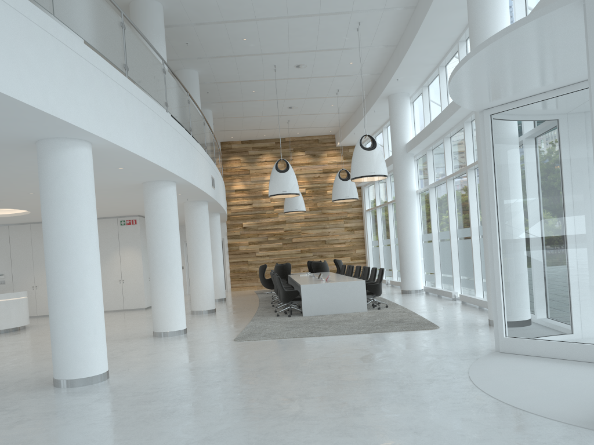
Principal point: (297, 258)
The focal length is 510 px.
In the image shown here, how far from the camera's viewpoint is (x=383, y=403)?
15.8 feet

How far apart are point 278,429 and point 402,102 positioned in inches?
527

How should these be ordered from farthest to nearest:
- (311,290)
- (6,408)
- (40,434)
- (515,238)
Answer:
(311,290), (515,238), (6,408), (40,434)

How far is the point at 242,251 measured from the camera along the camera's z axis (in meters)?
23.0

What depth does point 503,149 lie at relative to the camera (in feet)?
21.1

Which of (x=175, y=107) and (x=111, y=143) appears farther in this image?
(x=175, y=107)

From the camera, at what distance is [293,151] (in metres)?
23.0

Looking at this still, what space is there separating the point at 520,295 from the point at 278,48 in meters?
9.42

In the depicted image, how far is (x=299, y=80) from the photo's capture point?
1560 cm

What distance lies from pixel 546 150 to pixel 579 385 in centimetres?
273

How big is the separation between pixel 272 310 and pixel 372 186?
10.5 meters

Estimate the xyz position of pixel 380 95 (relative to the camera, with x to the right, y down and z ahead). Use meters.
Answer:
(2.59, -5.01, 15.87)

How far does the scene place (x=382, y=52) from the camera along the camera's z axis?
1381cm

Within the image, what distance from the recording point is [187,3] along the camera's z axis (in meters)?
10.4

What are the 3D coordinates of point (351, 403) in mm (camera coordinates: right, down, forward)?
(515, 1382, 4880)

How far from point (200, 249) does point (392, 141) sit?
22.3 feet

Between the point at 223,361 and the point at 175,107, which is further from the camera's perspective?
the point at 175,107

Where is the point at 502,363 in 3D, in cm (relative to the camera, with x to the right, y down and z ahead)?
(240, 123, 601)

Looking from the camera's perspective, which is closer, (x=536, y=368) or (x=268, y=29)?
(x=536, y=368)

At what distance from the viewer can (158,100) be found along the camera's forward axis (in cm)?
901

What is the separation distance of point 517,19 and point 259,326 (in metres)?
7.31

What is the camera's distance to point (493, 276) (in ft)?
21.9

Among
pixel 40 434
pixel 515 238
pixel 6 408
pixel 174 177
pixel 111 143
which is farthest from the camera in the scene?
pixel 174 177
